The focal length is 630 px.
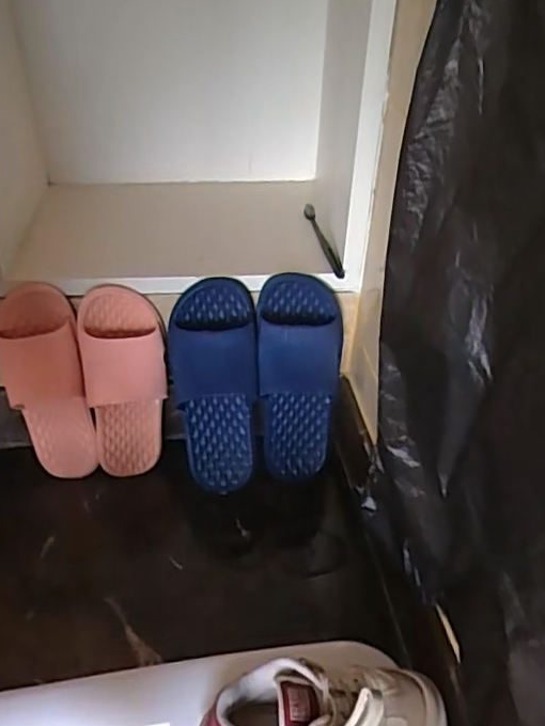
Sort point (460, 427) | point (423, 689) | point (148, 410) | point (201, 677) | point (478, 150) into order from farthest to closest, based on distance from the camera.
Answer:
1. point (148, 410)
2. point (201, 677)
3. point (423, 689)
4. point (460, 427)
5. point (478, 150)

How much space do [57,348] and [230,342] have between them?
208mm

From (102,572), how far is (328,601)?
263 millimetres

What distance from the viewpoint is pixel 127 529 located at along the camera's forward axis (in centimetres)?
79.6

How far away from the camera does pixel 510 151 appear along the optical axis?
13.53 inches

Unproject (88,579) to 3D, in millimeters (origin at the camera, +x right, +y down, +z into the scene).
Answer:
(-211, 248, 724)

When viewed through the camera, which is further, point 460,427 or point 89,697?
point 89,697

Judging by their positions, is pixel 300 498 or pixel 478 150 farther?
pixel 300 498

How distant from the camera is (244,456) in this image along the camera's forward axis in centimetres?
83.1

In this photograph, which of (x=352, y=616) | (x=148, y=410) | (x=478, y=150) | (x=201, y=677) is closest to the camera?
(x=478, y=150)

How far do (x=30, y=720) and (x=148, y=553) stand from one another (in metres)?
0.24

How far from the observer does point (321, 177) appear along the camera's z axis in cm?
92.4

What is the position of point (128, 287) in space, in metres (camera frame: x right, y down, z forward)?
(-0.173, -0.091, 0.756)

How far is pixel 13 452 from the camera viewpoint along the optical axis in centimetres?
87.8

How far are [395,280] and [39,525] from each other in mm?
565

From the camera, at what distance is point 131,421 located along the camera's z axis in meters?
0.83

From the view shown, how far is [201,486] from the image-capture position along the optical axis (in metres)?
0.85

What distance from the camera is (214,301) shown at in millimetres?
762

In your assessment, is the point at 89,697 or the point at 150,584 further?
the point at 150,584

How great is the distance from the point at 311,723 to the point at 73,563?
15.25 inches

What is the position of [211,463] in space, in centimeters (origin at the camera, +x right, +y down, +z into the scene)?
(-8.1, 13.3, 83.1)

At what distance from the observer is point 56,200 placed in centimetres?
120.9

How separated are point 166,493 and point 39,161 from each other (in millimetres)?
677
